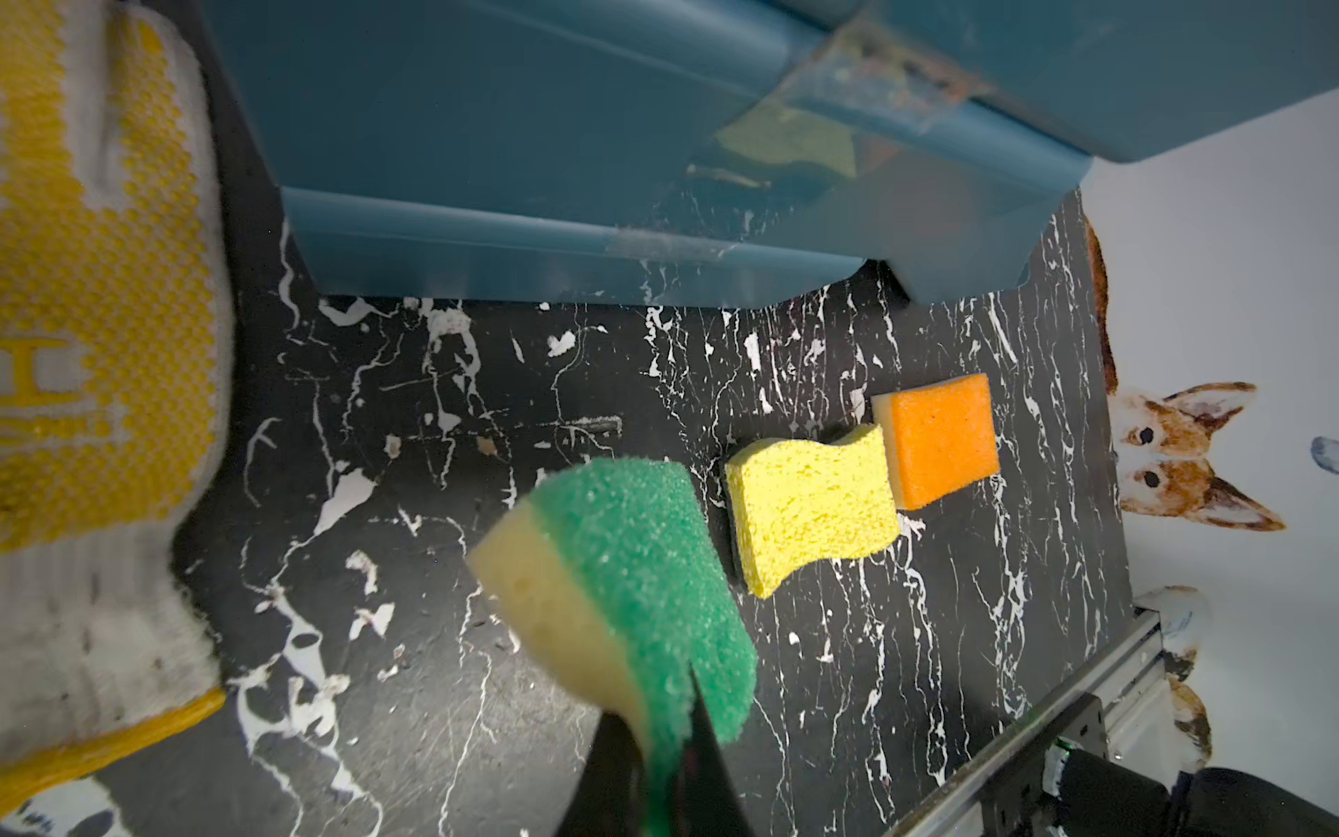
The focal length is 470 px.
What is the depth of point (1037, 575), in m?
0.410
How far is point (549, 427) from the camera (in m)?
0.201
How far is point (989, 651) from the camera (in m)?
0.364
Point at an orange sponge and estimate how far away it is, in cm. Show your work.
Location: (936, 423)
Edge pixels: (928, 385), (951, 491)
Apparent span = √((951 - 928)² + (491 - 385)²) = 108 px
Real span ≈ 6.9 cm
Depth = focal length · real span / apparent span = 470 · 6.9 / 108 = 30.0 cm
